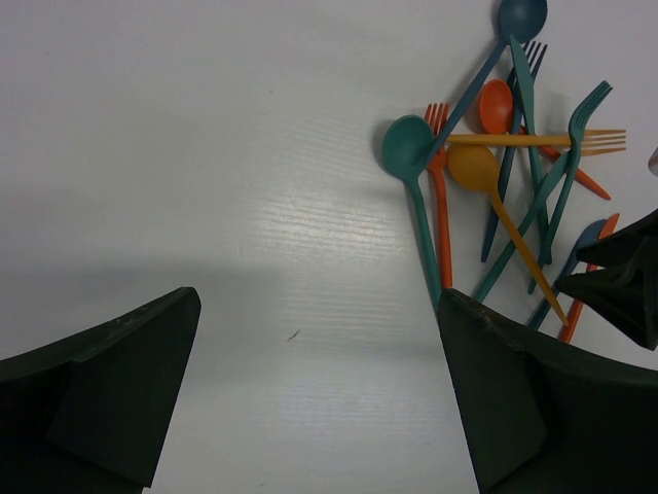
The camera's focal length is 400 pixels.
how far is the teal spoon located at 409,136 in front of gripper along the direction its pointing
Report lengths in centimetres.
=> 16.2 cm
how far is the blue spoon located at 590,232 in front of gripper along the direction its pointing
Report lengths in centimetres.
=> 16.0 cm
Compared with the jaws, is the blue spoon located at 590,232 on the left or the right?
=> right
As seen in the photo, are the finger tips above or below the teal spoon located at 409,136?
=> below
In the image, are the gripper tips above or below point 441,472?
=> above
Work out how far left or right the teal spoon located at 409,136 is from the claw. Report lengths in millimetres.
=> 61 mm to the right
